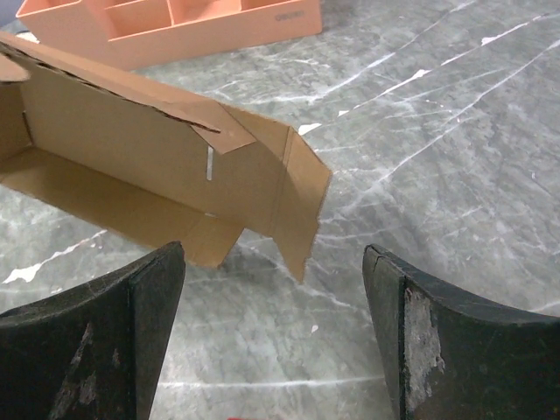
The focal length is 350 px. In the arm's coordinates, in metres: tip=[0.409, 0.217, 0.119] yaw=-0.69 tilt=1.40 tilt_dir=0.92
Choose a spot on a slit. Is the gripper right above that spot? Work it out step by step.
Slit: at (208, 178)
Spot straight below the gripper: (315, 306)
Gap right in the picture ~ -0.067 m
Gap up in the picture ~ 0.081 m
Picture right, in the arm's axes = (cos(yaw), sin(yaw)) = (cos(-0.69), sin(-0.69)) = (0.771, -0.637)
Picture up, in the arm's axes = (-sin(yaw), cos(yaw)) = (0.637, 0.771)
Move = gap right * picture right + gap up * picture up = -0.067 * (0.771, -0.637) + 0.081 * (0.637, 0.771) = (0.000, 0.105) m
Target = tip + move = (0.409, 0.217) + (0.000, 0.105) = (0.409, 0.322) m
Distance to move = sqrt(0.000**2 + 0.105**2) = 0.105 m
Lined up (within 0.02 m)? 0.105 >= 0.02, so no
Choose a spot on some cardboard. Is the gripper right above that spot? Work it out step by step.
Cardboard: at (152, 161)
Spot straight below the gripper: (315, 306)
Gap right in the picture ~ -0.109 m
Gap up in the picture ~ 0.096 m
Picture right, in the arm's axes = (cos(yaw), sin(yaw)) = (cos(-0.69), sin(-0.69)) = (0.771, -0.637)
Picture up, in the arm's axes = (-sin(yaw), cos(yaw)) = (0.637, 0.771)
Move = gap right * picture right + gap up * picture up = -0.109 * (0.771, -0.637) + 0.096 * (0.637, 0.771) = (-0.023, 0.143) m
Target = tip + move = (0.409, 0.217) + (-0.023, 0.143) = (0.386, 0.360) m
Distance to move = sqrt((-0.023)**2 + 0.143**2) = 0.145 m
Lined up (within 0.02 m)? 0.145 >= 0.02, so no
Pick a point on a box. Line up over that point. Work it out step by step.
Box: at (125, 34)
Spot straight below the gripper: (315, 306)
Gap right in the picture ~ -0.215 m
Gap up in the picture ~ 0.328 m
Picture right, in the arm's axes = (cos(yaw), sin(yaw)) = (cos(-0.69), sin(-0.69)) = (0.771, -0.637)
Picture up, in the arm's axes = (-sin(yaw), cos(yaw)) = (0.637, 0.771)
Move = gap right * picture right + gap up * picture up = -0.215 * (0.771, -0.637) + 0.328 * (0.637, 0.771) = (0.043, 0.390) m
Target = tip + move = (0.409, 0.217) + (0.043, 0.390) = (0.452, 0.607) m
Distance to move = sqrt(0.043**2 + 0.390**2) = 0.392 m
Already lined up (within 0.02 m)? 0.392 >= 0.02, so no
